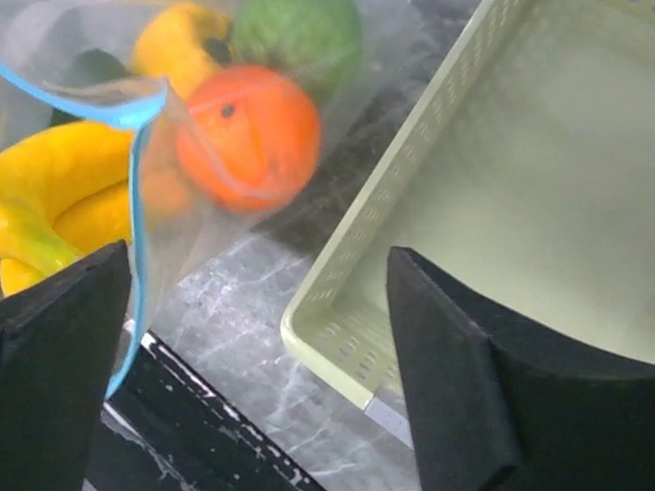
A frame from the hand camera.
Prompt: Identify whether the pale green perforated basket at (600,175) is left or right of the gripper in the image.
1. right
2. left
Response: 1

Prompt: how far from the orange ball at (248,146) are the gripper tips right now
1. 9 in
2. 5 in
3. 2 in
4. 3 in
Response: 2

Prompt: how far ahead of the gripper tips is the pale green perforated basket at (600,175) along its axis
1. 62 in
2. 29 in
3. 6 in
4. 13 in
Response: 3

